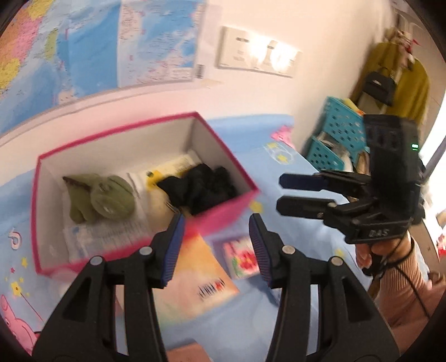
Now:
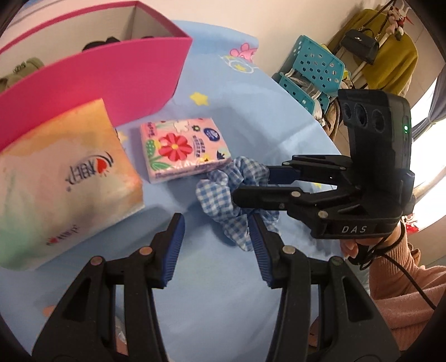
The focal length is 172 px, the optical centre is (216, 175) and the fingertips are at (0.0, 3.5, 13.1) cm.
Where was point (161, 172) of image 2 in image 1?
[243, 276]
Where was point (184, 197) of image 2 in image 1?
[256, 282]
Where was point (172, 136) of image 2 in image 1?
[246, 253]
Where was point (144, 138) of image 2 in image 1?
[229, 255]
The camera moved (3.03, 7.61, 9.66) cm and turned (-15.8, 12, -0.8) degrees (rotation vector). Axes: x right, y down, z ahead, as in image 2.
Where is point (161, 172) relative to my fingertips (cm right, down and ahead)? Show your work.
In image 1: (243, 276)
Lens distortion: too large to triangulate
Depth ≈ 12.6 cm
Right of the camera = (x − centre x) × depth / focal length = (161 − 216) × 12.6 / 172 = -4.0 cm
Down from the camera = (y − centre y) × depth / focal length = (172 − 175) × 12.6 / 172 = -0.2 cm
Offset = (right, down, depth) − fingertips = (-4.0, -0.2, 12.6) − (0.0, 3.5, 13.1) = (-4.0, -3.7, -0.5) cm
Is that point where the fingertips would close? no
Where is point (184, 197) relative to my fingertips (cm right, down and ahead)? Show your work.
In image 1: (256, 282)
Lens distortion: too large to triangulate
Depth ≈ 14.8 cm
Right of the camera = (x − centre x) × depth / focal length = (184 − 216) × 14.8 / 172 = -2.8 cm
Down from the camera = (y − centre y) × depth / focal length = (197 − 175) × 14.8 / 172 = 1.9 cm
Offset = (right, down, depth) − fingertips = (-2.8, 1.9, 14.8) − (0.0, 3.5, 13.1) = (-2.8, -1.6, 1.7) cm
Is that point where the fingertips would close? no
